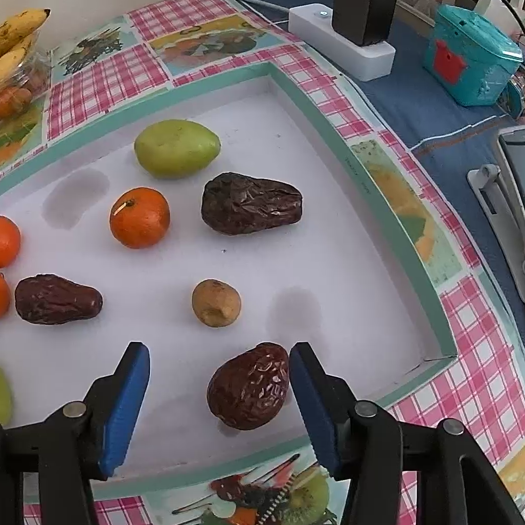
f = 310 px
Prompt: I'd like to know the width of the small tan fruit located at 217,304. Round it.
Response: The small tan fruit located at 217,304 is roughly 0.02 m across.

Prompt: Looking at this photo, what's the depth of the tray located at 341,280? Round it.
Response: The depth of the tray located at 341,280 is 0.15 m.

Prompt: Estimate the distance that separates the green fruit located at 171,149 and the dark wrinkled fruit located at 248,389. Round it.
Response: The green fruit located at 171,149 and the dark wrinkled fruit located at 248,389 sit about 0.13 m from each other.

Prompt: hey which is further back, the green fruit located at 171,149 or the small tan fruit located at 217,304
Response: From the camera's viewpoint, the farther of the green fruit located at 171,149 and the small tan fruit located at 217,304 is the green fruit.

